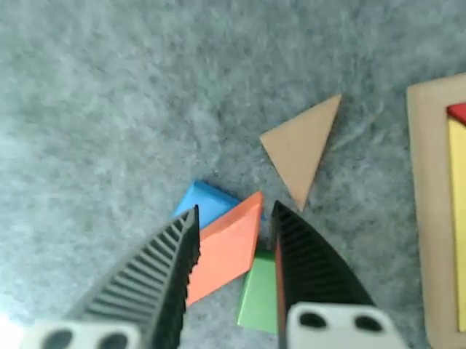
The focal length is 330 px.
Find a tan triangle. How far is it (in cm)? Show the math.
Pixel: (302, 145)
Edges: (264, 132), (323, 153)
Apparent size = √((323 - 264)² + (153 - 132)²) = 63 px
Actual size ≈ 2.4 cm
Depth = focal length · actual size / apparent size = 330 · 2.4 / 63 = 12.6 cm
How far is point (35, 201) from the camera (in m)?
0.141
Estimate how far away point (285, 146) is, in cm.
12.6
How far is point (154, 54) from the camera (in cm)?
12.4
